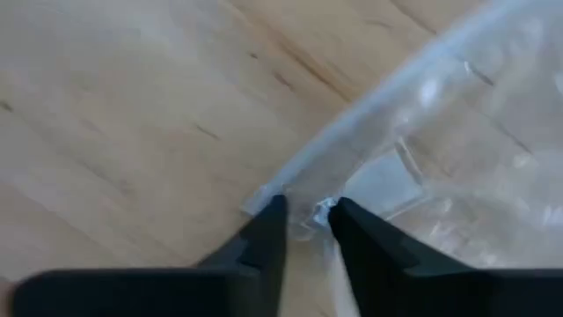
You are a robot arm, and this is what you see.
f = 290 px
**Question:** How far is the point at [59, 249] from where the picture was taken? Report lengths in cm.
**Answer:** Its depth is about 9.6 cm.

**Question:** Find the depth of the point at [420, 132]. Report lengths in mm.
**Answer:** The point at [420, 132] sits about 81 mm away.

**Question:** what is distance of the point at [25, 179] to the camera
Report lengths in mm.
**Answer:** The camera is 89 mm from the point at [25, 179].

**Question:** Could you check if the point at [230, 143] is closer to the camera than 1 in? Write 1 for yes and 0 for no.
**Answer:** 0

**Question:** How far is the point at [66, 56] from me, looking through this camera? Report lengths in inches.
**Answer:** It's 3.0 in away.

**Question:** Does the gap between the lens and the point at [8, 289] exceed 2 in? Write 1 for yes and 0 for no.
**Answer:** 1

